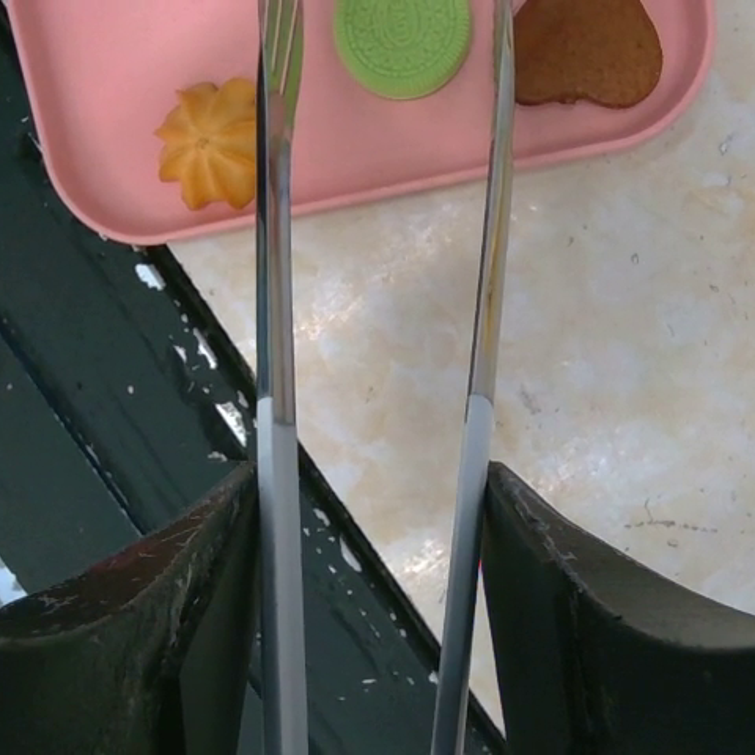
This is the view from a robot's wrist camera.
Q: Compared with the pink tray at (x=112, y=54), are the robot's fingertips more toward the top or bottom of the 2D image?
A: The robot's fingertips are nearer the bottom of the 2D image than the pink tray at (x=112, y=54).
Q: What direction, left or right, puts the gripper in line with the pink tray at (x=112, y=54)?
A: Should be left.
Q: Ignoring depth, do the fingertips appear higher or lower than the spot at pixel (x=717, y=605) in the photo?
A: In the photo, the fingertips appear higher than the spot at pixel (x=717, y=605).
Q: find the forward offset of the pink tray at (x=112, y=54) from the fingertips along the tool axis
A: Looks like 15.3 centimeters.
